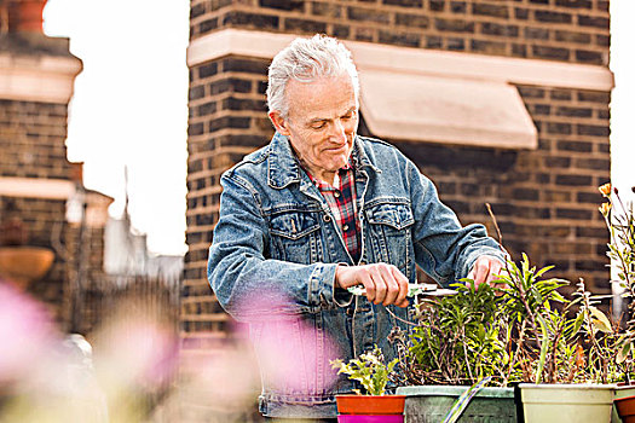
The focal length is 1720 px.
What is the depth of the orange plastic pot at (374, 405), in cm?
250.4
